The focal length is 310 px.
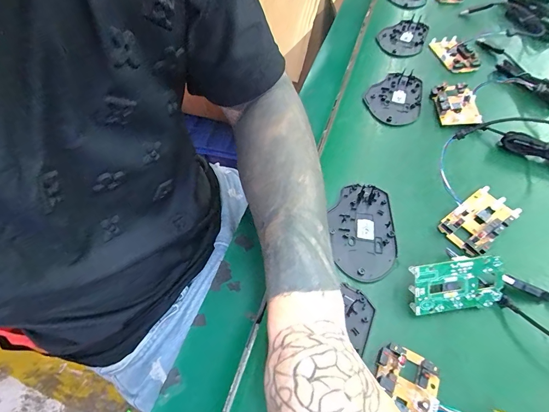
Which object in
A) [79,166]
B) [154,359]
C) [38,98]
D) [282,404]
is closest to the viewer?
[38,98]

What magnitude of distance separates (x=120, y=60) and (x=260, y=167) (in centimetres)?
12.7

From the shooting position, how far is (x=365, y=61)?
0.507 m

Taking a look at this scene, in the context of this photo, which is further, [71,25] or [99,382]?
[99,382]

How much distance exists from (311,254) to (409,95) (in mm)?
332

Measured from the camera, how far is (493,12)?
635mm

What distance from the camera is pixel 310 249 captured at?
234 millimetres

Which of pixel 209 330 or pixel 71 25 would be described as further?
pixel 209 330

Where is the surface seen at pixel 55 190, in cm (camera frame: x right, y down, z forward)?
(-14.8, -1.0, 20.0)

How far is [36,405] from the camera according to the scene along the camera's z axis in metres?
0.848

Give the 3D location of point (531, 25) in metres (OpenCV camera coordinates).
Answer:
(0.426, -0.301, 0.553)

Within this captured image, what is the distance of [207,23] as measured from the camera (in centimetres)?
23.3

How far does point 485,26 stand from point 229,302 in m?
0.691

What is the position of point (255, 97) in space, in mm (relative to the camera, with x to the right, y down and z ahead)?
(-18, -97, 280)

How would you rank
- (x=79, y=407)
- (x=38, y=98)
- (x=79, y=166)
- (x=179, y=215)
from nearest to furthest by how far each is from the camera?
1. (x=38, y=98)
2. (x=79, y=166)
3. (x=179, y=215)
4. (x=79, y=407)

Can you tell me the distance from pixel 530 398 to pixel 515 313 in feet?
0.212

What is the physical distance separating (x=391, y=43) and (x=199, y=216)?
0.434 meters

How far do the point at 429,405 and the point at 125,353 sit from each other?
13.07 inches

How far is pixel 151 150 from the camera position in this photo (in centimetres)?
26.5

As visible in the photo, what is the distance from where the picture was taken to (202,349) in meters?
0.257

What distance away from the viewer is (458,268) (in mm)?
275

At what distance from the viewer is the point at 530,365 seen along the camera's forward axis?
27.4cm

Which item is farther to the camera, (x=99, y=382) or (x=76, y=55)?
(x=99, y=382)
